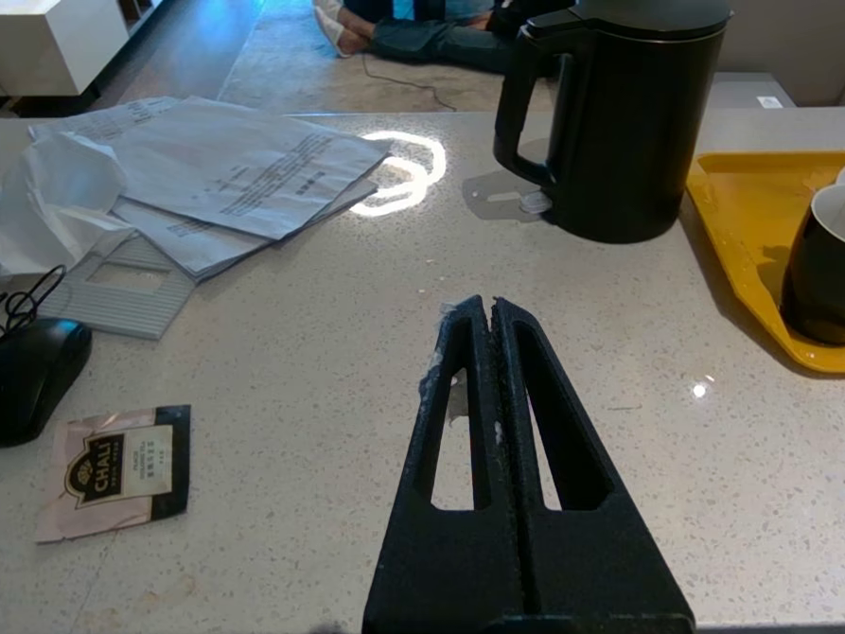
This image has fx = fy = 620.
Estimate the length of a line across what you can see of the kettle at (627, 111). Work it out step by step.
Physical size ≈ 16.9 cm
Opposite edges: (504, 79), (697, 130)
Apparent size = √((697 - 504)² + (130 - 79)²) = 200 px
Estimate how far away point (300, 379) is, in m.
0.461
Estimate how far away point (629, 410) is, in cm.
43.9
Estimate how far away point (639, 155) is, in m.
0.507
